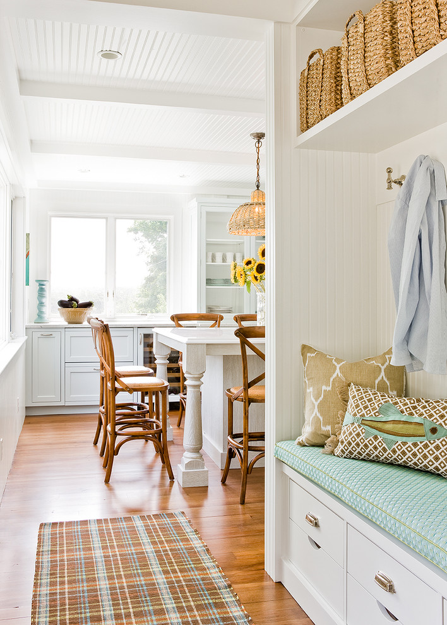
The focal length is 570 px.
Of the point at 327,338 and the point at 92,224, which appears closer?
the point at 327,338

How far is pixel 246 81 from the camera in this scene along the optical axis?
3.70 meters

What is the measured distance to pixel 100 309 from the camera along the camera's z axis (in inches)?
258

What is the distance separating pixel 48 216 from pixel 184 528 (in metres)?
4.52

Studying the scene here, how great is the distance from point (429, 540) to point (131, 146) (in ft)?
14.5

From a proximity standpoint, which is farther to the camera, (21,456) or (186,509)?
(21,456)

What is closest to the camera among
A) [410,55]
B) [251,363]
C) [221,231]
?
[410,55]

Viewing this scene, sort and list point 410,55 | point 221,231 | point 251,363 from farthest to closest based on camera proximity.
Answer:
point 221,231 → point 251,363 → point 410,55

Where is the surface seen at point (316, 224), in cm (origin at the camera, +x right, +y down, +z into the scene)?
(39, -37, 237)

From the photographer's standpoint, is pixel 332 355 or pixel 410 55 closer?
pixel 410 55

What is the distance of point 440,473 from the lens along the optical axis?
1720mm

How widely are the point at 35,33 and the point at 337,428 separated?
251cm

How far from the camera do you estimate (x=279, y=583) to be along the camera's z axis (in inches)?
89.6

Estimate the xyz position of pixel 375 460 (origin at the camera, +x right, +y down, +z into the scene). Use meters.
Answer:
(0.50, 0.49, 1.89)

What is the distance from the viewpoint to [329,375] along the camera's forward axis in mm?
2195

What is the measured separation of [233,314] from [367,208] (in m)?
4.05

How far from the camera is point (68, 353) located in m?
5.87

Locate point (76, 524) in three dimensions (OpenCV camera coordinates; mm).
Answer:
(-734, 1058, 2840)

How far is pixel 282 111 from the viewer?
2.35m

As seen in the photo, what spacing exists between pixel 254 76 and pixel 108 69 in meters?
0.90

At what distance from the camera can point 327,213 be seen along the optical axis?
2387mm

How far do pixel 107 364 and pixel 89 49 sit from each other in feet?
6.21

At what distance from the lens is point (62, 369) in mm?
5855
